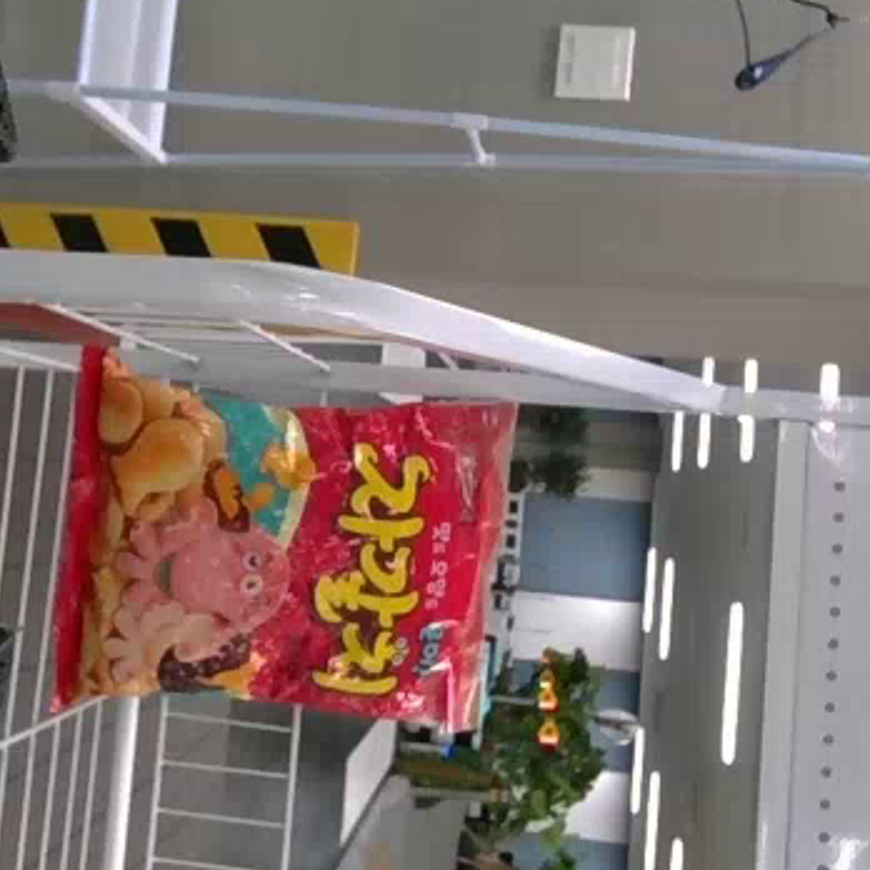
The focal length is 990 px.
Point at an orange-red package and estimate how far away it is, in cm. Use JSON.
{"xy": [281, 553], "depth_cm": 46.4}
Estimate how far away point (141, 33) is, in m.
1.499
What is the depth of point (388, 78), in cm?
163.9
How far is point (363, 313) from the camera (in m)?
0.302
